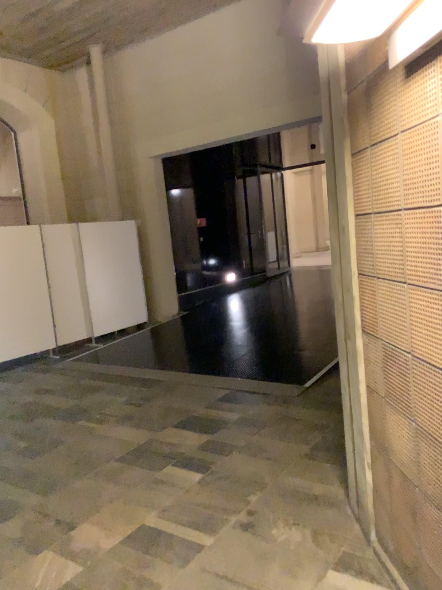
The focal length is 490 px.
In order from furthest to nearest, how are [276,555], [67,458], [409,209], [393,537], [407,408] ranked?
[67,458] → [276,555] → [393,537] → [407,408] → [409,209]

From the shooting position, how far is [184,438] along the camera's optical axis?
380 centimetres

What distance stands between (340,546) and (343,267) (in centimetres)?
134

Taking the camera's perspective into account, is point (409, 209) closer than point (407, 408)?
Yes

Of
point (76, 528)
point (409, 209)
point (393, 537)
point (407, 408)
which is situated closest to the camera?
point (409, 209)

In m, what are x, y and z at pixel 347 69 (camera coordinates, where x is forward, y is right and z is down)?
(1.97, 0.51, -0.90)

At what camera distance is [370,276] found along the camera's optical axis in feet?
6.54

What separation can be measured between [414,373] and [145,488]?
80.4 inches

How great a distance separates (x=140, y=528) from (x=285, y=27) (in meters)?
2.48

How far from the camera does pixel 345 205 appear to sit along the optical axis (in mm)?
2176

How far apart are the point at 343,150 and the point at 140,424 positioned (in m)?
2.97

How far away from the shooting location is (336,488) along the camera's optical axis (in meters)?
2.85

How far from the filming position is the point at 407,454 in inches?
71.3

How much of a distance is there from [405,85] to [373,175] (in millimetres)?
382

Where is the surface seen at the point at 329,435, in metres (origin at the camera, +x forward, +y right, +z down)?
(3.60, 0.79, 1.05)

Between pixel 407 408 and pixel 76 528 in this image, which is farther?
pixel 76 528

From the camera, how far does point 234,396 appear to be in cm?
467

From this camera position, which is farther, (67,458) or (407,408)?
(67,458)

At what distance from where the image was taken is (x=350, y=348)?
7.52 feet

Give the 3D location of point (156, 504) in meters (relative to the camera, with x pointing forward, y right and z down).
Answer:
(2.88, -0.39, 1.25)

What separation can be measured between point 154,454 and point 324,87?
8.81ft

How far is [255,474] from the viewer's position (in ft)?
10.2

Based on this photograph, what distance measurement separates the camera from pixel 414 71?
1463mm
